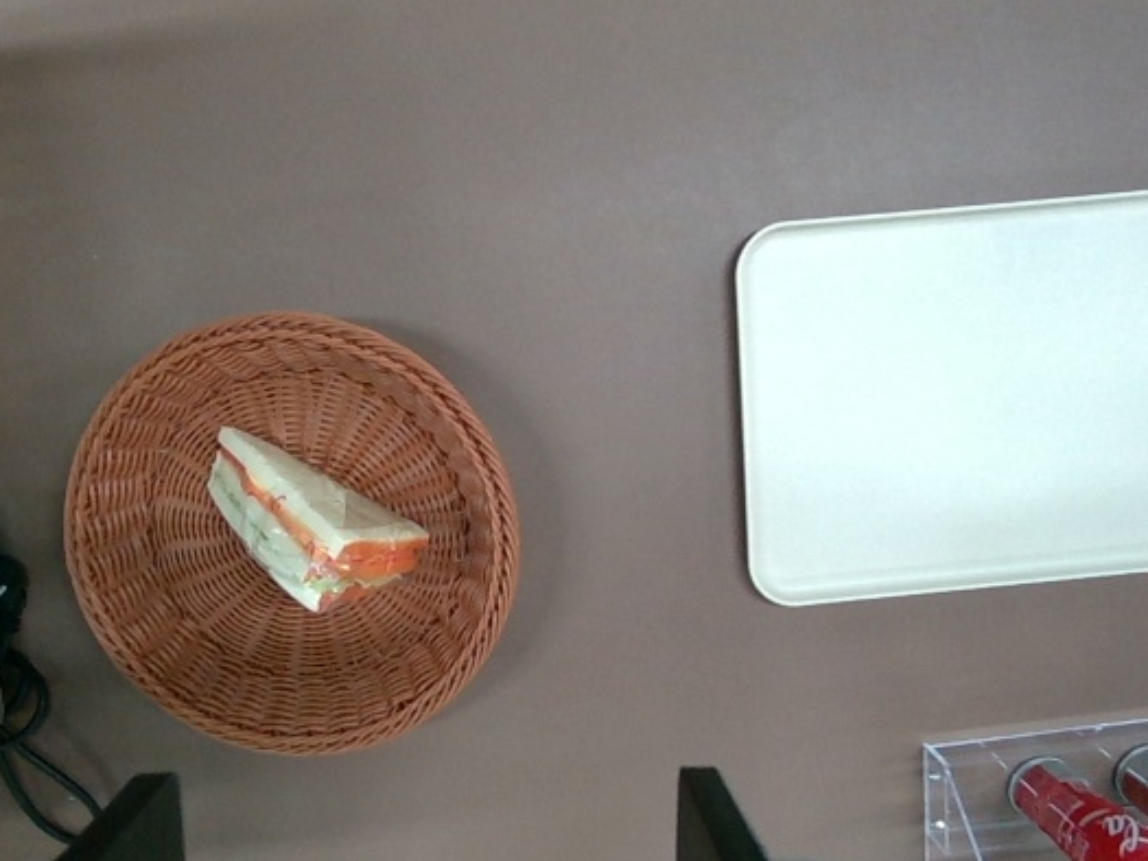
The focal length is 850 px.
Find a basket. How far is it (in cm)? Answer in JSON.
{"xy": [165, 639], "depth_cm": 58.5}
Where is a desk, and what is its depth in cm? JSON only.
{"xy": [602, 158], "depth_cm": 55.9}
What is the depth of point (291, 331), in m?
0.522
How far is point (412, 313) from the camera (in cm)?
57.6
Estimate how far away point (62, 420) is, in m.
0.586
